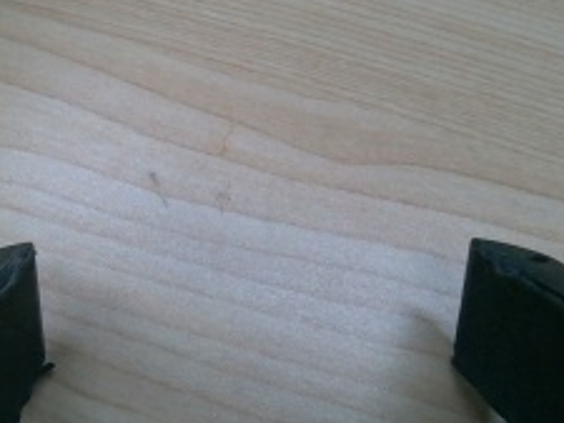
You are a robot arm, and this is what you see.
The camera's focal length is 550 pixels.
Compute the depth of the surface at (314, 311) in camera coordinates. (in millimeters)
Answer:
107 mm
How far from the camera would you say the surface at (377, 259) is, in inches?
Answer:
5 in
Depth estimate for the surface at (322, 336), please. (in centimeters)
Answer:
10 cm
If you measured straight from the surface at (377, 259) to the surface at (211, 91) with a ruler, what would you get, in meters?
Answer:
0.06 m
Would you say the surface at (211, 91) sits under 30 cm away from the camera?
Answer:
Yep
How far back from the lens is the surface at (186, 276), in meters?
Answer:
0.11 m
